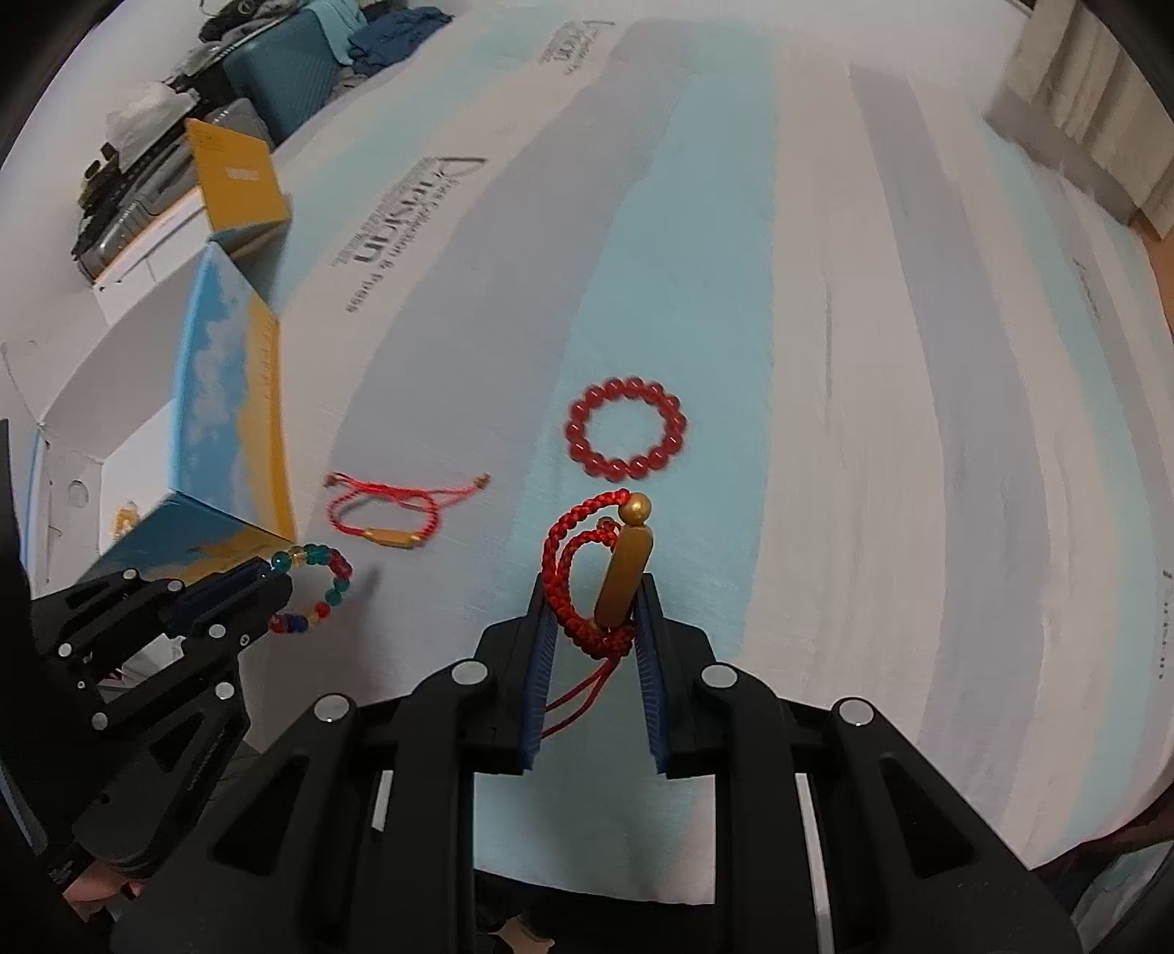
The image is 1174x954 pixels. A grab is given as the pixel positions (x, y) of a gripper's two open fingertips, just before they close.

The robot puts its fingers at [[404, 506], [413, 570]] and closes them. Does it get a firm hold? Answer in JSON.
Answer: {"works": true}

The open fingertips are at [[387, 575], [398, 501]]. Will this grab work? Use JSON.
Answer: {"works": true}

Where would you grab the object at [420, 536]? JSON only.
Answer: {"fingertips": [[395, 511], [395, 564]]}

